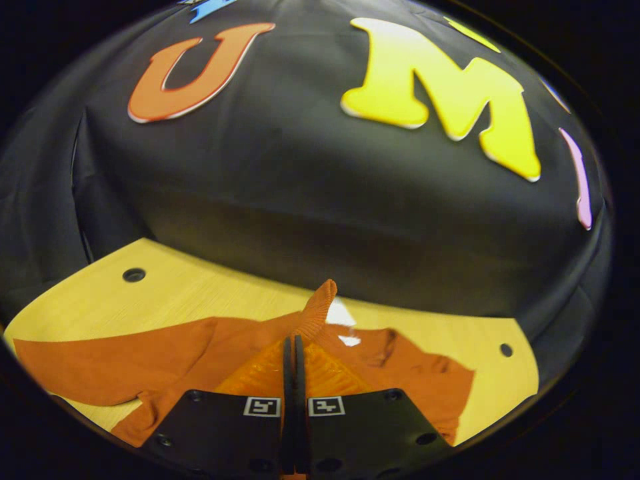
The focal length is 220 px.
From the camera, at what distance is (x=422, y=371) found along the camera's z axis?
0.907ft

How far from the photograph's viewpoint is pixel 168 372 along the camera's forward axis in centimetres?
18.3

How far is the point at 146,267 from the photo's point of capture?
0.39m

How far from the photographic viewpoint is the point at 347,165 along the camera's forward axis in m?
0.31

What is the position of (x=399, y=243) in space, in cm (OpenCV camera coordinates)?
(14.1, 0.5, 36.4)

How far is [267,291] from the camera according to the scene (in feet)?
1.41

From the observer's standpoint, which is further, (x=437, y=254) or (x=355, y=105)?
(x=437, y=254)

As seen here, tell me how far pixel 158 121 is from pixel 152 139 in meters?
0.05

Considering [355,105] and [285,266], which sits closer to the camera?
[355,105]

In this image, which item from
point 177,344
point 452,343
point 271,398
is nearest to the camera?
point 271,398

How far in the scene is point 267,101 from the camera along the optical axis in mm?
262

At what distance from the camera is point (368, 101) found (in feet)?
0.84

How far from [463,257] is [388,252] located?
166 mm

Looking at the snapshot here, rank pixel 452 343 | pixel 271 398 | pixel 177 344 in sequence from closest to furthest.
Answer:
pixel 271 398, pixel 177 344, pixel 452 343

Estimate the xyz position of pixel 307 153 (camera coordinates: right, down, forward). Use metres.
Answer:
(-0.017, -0.150, 0.306)

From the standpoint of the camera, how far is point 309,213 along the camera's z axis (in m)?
0.36

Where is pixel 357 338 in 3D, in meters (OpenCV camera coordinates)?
(0.073, 0.199, 0.347)

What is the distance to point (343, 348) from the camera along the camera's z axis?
316 millimetres

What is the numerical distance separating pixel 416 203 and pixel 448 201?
6.1 cm

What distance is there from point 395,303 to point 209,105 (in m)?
0.59

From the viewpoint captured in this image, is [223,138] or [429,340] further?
[429,340]

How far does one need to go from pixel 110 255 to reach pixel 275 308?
1.591 ft

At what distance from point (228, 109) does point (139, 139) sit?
23.6cm
